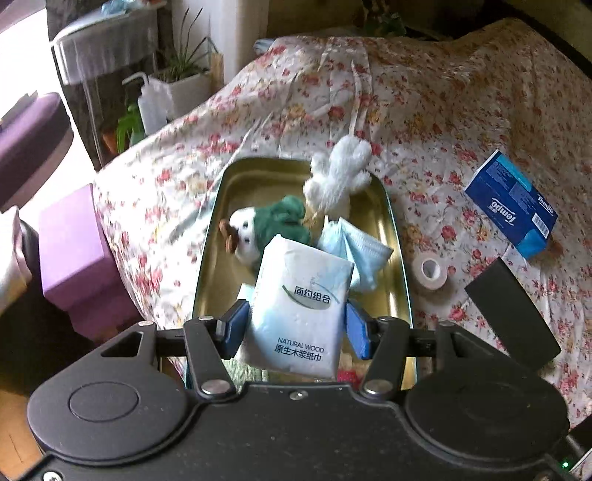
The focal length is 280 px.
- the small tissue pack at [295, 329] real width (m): 0.046
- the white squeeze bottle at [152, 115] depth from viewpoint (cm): 54.4
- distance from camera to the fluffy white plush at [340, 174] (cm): 31.5
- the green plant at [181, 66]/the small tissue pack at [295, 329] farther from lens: green plant
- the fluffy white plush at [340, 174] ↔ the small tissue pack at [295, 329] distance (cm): 23.1
